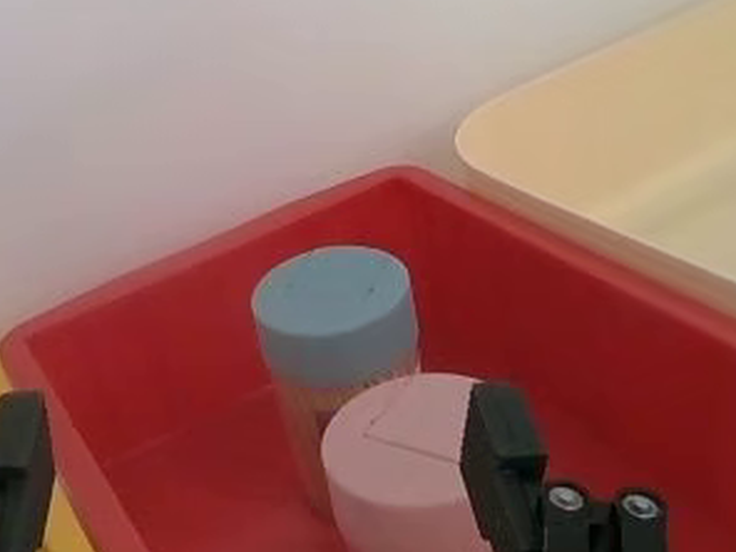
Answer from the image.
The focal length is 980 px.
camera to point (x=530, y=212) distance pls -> Approximately 37.2 centimeters.
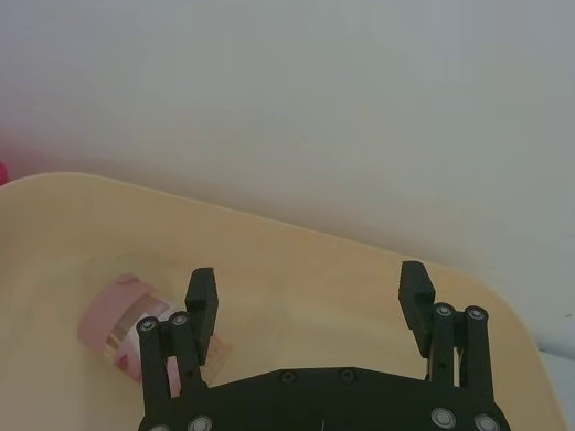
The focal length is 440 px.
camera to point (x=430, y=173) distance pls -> Approximately 28.0 centimeters.
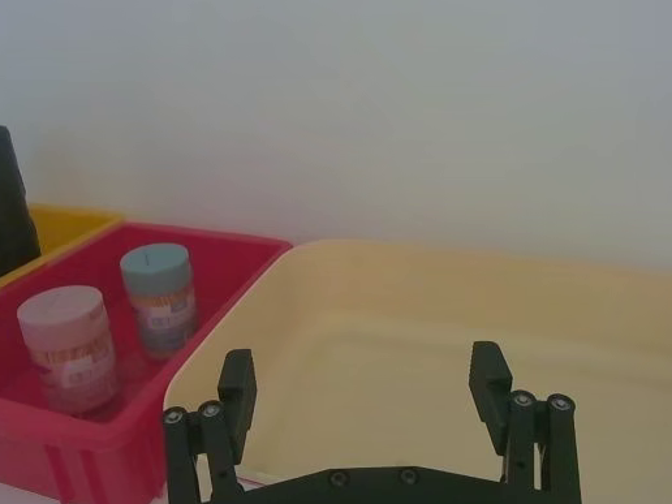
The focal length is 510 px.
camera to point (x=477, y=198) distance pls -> Approximately 41.2 centimeters.
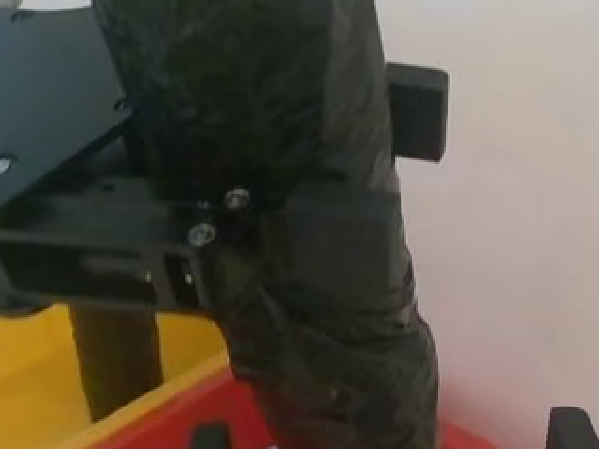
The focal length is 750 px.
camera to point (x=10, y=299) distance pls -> Approximately 13.9 centimeters.
